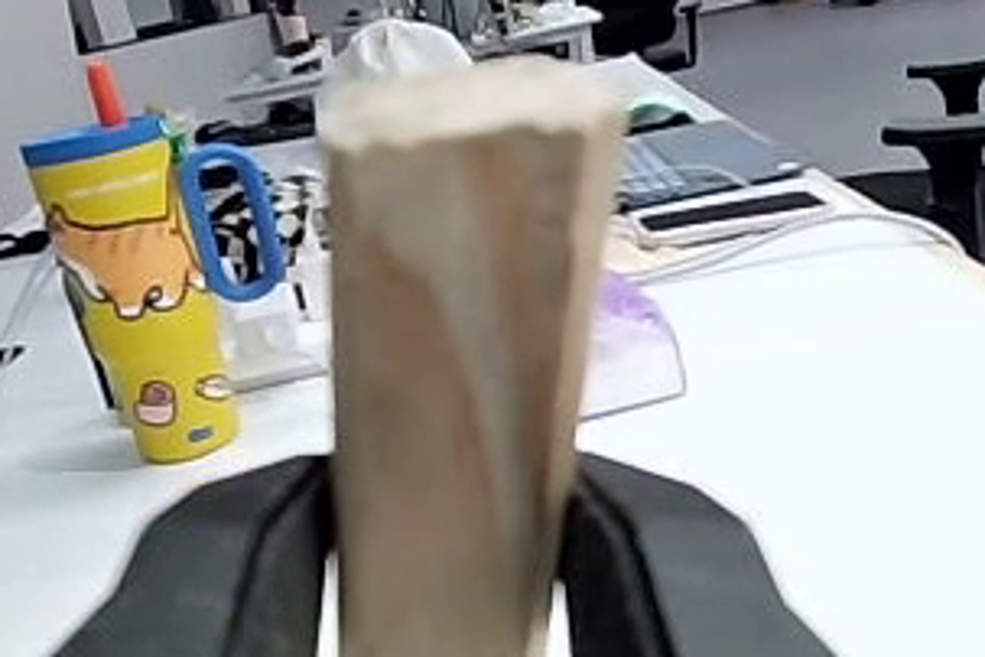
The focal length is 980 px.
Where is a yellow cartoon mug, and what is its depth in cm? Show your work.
Pixel: (121, 206)
Opposite edges: (128, 124), (237, 438)
Apparent size = sqrt((237 - 128)**2 + (438 - 124)**2) = 332 px
True size ~ 20.5 cm
Depth = focal length * true size / apparent size = 980 * 20.5 / 332 = 60.5 cm
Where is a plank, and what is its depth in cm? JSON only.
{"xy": [476, 174], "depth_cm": 7.7}
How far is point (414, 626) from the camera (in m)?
0.10
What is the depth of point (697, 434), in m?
0.53
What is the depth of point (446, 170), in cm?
7.7
